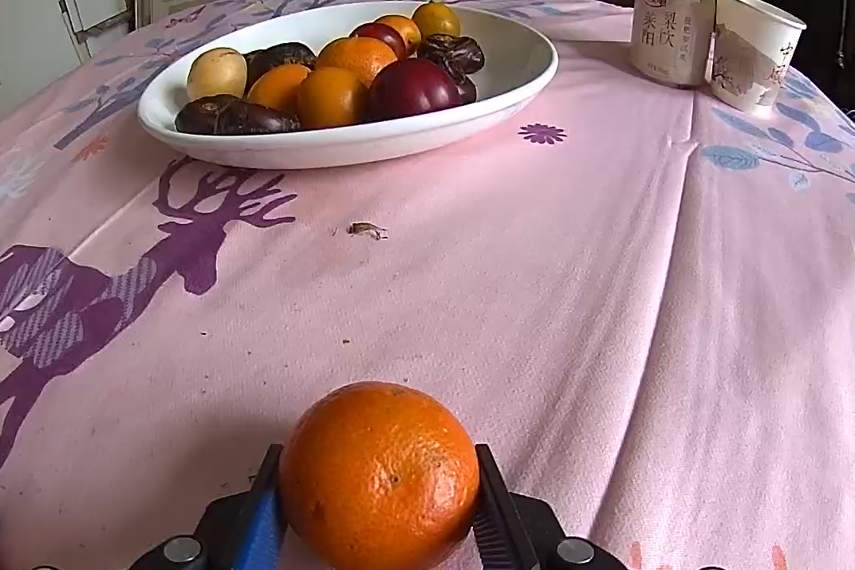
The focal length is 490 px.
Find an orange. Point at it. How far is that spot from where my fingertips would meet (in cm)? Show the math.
Where the fingertips would meet: pixel (385, 469), depth: about 12.9 cm
Orange: pixel (380, 472), depth: about 9.3 cm
Ahead = object depth - fingertip depth = 9.3 - 12.9 = -3.6 cm
Right of the fingertips: about -0.1 cm
Down from the fingertips: about -1.0 cm
Distance = sqrt(ahead^2 + right^2 + down^2) = sqrt((-3.6)^2 + (-0.1)^2 + (-1.0)^2) = 3.7 cm
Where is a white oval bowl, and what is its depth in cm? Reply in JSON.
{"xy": [522, 58], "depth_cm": 27.0}
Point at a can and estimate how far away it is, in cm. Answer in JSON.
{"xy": [672, 22], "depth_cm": 25.3}
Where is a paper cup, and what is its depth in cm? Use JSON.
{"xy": [738, 83], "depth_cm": 24.8}
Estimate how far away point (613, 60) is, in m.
0.317
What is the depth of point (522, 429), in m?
0.135
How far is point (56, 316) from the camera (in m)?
0.188
